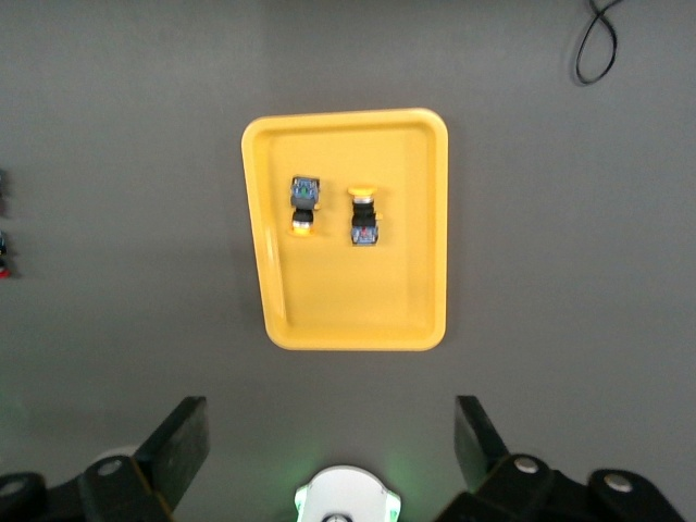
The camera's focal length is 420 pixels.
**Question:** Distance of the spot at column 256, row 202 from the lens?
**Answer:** Depth: 22.6 inches.

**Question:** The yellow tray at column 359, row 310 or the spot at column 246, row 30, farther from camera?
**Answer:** Probably the yellow tray at column 359, row 310.

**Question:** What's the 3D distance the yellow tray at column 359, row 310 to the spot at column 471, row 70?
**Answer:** My estimate is 14.2 inches.

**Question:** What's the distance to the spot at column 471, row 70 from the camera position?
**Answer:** Depth: 20.4 inches.

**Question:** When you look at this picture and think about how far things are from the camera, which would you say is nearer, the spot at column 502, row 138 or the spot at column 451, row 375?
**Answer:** The spot at column 502, row 138, I think.

